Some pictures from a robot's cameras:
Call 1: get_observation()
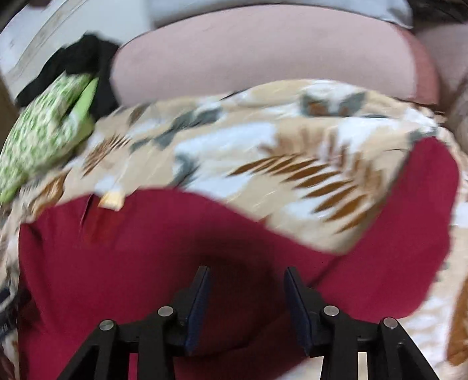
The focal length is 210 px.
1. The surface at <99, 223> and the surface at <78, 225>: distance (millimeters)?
50 millimeters
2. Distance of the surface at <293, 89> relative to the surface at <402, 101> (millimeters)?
212 millimeters
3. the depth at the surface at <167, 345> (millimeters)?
55 millimeters
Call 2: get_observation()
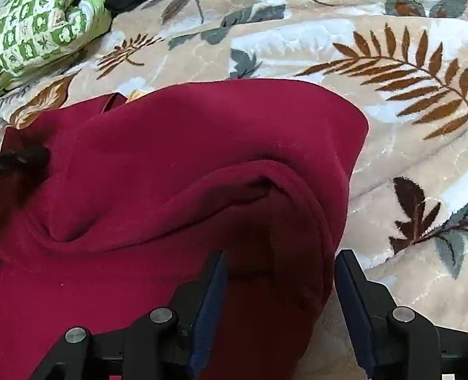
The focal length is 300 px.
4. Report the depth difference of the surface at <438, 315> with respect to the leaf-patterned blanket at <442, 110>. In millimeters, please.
-66 millimeters
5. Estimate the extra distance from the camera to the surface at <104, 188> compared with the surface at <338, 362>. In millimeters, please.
63 millimeters
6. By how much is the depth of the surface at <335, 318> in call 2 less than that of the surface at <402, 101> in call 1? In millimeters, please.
118 millimeters
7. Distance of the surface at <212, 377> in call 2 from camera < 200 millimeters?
yes
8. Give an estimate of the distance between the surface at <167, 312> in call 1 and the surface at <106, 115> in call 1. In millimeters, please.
468 millimeters
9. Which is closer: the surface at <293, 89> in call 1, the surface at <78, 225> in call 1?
the surface at <78, 225> in call 1
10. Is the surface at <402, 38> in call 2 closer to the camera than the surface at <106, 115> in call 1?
yes
